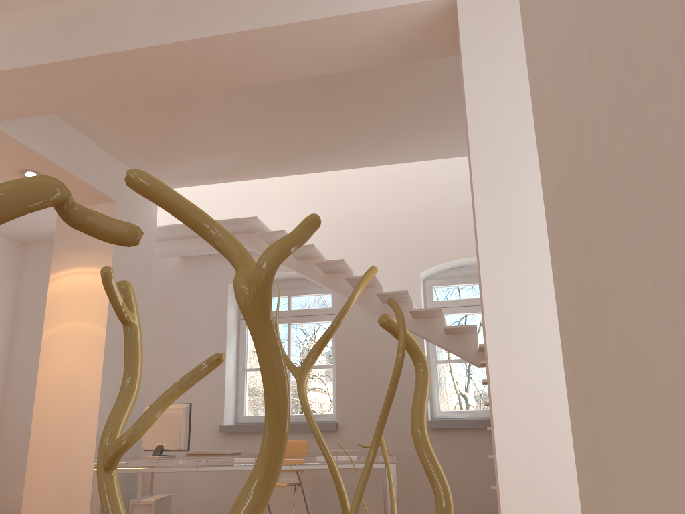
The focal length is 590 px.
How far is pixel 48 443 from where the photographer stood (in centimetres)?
498

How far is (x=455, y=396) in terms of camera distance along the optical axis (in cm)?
823

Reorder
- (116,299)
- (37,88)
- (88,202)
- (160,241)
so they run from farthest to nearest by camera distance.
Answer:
(160,241) > (88,202) > (37,88) > (116,299)

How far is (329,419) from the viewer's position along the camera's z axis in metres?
6.77

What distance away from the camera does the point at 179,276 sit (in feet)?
23.9

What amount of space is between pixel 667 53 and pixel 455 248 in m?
6.58

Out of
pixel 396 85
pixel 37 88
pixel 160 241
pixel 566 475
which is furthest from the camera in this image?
pixel 160 241

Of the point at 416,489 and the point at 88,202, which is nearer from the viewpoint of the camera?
the point at 88,202

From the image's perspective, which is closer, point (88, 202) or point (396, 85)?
point (396, 85)

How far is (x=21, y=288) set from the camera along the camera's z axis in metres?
7.75

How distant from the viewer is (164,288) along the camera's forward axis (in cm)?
730

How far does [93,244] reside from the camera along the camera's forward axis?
542 cm

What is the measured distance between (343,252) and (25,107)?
3.81 m

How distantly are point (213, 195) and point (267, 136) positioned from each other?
2568 mm

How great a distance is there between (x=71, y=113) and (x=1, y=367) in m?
4.22

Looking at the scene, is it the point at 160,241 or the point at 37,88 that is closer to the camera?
the point at 37,88

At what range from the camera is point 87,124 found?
16.0ft

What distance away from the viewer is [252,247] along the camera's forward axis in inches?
254

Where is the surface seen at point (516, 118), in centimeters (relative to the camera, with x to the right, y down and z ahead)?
(79, -63, 270)

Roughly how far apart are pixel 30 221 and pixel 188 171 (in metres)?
2.58

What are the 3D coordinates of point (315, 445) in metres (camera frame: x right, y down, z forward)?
(-0.29, 2.03, 6.40)

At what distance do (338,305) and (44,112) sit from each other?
3.75 m

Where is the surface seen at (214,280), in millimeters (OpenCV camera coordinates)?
(-1551, 279, 7181)
